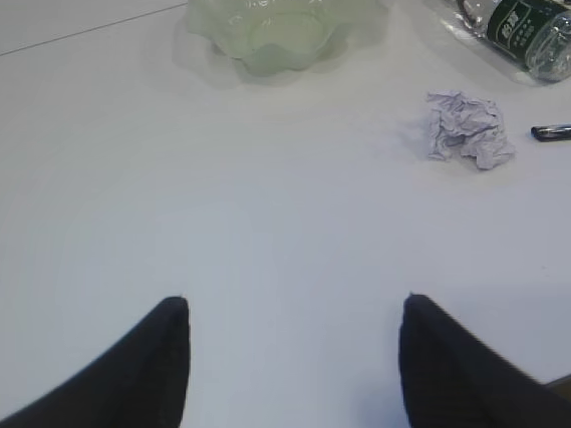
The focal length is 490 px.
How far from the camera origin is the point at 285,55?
51.1cm

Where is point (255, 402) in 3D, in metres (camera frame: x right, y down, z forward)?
(-0.020, 0.126, 0.335)

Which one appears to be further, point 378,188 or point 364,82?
point 364,82

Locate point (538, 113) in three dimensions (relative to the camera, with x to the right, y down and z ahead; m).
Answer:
(0.233, -0.093, 0.456)

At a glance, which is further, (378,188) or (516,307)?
(378,188)

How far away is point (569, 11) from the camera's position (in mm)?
450

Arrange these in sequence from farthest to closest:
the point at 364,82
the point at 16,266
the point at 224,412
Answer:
the point at 364,82
the point at 16,266
the point at 224,412

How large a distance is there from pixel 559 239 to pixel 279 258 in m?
0.214

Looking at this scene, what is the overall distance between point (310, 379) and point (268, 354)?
0.114 feet

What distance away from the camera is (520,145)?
0.437m

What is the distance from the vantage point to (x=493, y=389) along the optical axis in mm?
78

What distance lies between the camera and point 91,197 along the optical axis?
0.463 meters

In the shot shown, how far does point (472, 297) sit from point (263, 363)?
0.157m

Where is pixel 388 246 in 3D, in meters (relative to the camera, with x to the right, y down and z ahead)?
(0.082, 0.025, 0.392)

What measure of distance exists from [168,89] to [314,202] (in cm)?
23.4

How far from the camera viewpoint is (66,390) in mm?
81

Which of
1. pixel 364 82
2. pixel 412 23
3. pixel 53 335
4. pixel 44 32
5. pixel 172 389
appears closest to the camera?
pixel 172 389

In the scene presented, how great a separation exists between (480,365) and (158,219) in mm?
383

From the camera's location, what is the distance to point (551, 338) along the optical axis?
1.100 feet

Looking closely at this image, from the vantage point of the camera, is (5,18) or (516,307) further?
(5,18)

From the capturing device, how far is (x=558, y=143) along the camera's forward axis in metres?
0.432

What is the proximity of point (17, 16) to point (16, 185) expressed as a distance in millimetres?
336

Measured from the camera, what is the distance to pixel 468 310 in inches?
13.91
